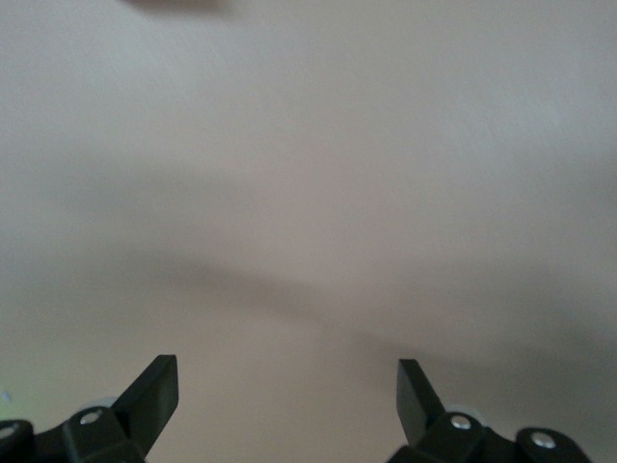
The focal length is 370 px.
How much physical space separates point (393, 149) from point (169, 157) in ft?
0.539

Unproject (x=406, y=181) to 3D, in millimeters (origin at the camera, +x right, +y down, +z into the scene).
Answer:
(67, -38, 265)

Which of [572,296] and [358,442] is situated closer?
[572,296]

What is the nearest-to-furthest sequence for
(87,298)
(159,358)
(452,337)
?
1. (159,358)
2. (452,337)
3. (87,298)

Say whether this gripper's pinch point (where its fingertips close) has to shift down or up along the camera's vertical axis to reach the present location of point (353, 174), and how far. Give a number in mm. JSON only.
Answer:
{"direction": "up", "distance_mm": 106}

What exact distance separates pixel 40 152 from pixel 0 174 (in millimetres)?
39

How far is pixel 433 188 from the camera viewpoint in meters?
0.264

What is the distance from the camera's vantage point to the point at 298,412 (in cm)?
30.9

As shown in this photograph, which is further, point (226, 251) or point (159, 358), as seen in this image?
point (226, 251)

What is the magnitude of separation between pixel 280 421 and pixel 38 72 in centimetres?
32.9

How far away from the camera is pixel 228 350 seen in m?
0.303

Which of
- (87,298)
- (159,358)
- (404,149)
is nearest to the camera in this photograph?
(159,358)

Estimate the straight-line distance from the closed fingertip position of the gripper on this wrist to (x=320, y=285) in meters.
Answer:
0.125

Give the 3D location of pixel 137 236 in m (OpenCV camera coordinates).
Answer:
(-0.136, 0.001, 0.291)

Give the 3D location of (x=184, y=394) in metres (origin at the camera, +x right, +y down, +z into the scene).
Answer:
(-0.108, 0.134, 0.315)

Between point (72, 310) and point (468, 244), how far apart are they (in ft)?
1.048

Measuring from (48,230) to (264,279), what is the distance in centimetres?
17.9

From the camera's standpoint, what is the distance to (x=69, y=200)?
0.290m

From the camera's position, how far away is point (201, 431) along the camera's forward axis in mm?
321

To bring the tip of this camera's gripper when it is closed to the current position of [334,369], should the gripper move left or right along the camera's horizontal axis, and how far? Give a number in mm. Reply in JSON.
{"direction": "right", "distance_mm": 28}

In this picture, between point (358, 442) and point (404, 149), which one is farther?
point (358, 442)

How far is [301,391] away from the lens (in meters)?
0.305

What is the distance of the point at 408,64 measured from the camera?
251mm

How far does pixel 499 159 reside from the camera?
0.256 metres

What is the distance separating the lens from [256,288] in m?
0.291

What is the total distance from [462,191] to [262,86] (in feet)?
0.521

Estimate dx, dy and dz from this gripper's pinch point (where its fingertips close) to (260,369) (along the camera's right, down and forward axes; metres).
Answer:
(-0.031, 0.047, 0.140)
